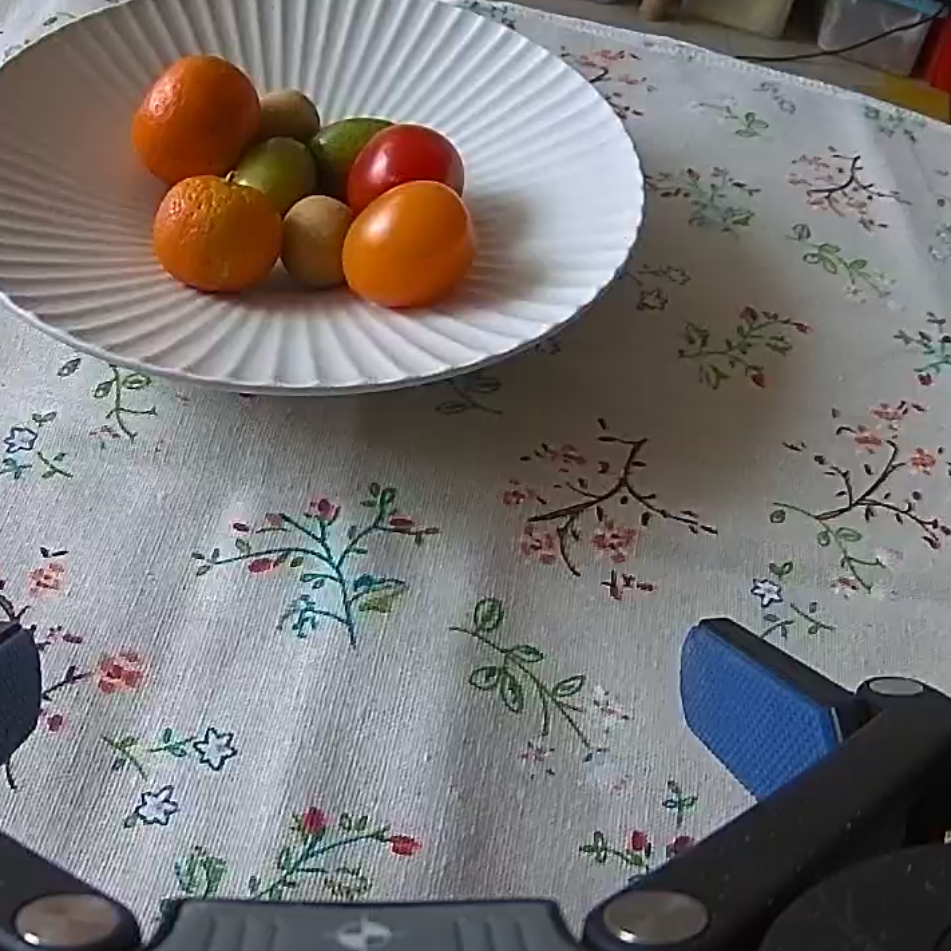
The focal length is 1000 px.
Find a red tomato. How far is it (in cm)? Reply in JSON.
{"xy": [403, 165], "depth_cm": 27.6}
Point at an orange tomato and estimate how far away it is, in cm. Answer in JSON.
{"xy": [408, 241], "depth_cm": 25.3}
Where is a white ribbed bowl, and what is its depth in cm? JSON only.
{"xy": [50, 170], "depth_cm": 29.2}
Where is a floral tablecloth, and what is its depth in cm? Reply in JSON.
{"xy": [903, 488], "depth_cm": 25.9}
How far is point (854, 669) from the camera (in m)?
0.217
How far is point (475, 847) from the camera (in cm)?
18.6
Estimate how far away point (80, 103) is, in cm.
31.3
